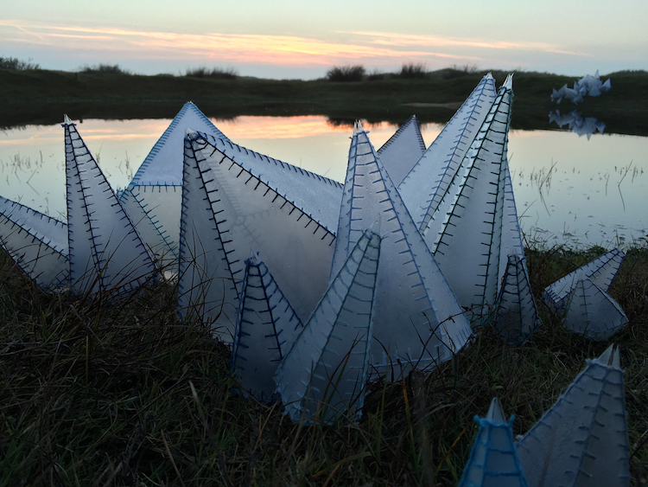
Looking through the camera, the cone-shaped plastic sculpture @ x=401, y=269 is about 124.9 cm away.
